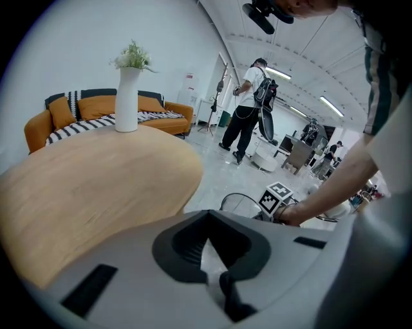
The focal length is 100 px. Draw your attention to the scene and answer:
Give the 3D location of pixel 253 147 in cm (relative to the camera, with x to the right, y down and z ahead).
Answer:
(140.0, -52.3, 262.2)

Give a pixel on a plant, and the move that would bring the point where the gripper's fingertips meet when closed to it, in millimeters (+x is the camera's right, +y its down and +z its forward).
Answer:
[127, 97], offset (-278, -288, 127)

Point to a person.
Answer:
(248, 108)

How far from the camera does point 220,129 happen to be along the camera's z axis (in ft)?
11.04

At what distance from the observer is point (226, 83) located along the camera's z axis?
10.954 ft

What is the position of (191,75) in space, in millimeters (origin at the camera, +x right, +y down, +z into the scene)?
(-261, -1650, 1400)

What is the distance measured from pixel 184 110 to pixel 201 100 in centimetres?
151.1

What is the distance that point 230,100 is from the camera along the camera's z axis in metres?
4.23

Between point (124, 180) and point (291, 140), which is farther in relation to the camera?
point (291, 140)

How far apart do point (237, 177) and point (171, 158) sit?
38.28 inches

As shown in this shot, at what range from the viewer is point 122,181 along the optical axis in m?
0.14

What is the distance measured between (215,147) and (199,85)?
1.72 meters

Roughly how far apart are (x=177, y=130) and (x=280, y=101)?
550.0cm

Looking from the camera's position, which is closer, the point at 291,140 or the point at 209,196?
the point at 209,196

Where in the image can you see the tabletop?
(84, 187)

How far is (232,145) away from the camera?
206.9cm

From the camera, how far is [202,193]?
0.74 meters

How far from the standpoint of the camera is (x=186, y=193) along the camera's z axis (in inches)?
6.78

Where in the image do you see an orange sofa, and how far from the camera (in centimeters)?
[161, 108], 112.2 centimeters

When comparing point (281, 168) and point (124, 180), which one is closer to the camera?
point (124, 180)

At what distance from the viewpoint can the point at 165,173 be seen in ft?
0.64
